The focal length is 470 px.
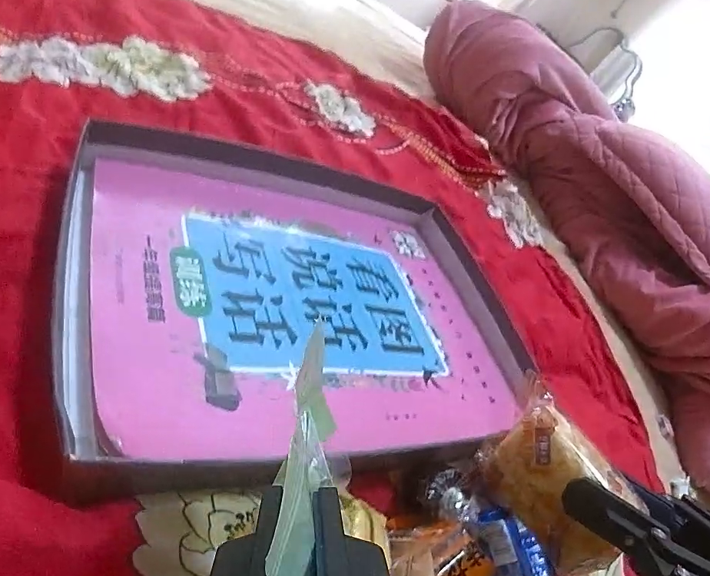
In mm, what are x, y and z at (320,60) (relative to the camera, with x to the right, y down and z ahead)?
(-41, -324, 615)

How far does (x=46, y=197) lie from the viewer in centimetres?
22.3

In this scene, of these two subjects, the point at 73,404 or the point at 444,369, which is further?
the point at 444,369

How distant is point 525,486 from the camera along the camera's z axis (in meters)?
0.204

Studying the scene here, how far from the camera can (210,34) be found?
0.491m

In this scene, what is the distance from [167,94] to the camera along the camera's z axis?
363 mm

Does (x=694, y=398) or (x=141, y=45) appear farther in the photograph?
(x=694, y=398)

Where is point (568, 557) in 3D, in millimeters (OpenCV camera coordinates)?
(107, 122, 184)

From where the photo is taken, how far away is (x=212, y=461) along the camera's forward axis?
149mm

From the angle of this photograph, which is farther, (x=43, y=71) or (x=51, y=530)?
(x=43, y=71)

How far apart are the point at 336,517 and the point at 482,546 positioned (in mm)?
130

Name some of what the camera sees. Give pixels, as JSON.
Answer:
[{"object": "shallow grey box", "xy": [69, 344]}, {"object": "thin pale-green sachet", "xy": [303, 467]}]

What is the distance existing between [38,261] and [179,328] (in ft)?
0.264

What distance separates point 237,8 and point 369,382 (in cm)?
67.8

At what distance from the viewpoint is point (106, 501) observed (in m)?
0.138

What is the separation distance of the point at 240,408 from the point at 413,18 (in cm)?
315.5

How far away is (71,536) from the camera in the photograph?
0.392 ft

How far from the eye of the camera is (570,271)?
26.87 inches
